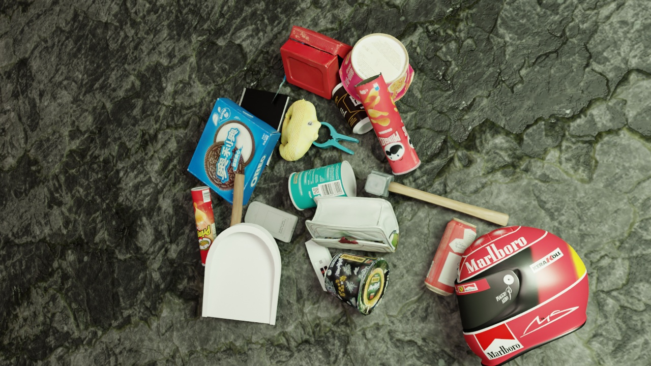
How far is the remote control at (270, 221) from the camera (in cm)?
126.7
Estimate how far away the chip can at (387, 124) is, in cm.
108.2
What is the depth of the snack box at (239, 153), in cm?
127.8
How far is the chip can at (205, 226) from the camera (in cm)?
129.0
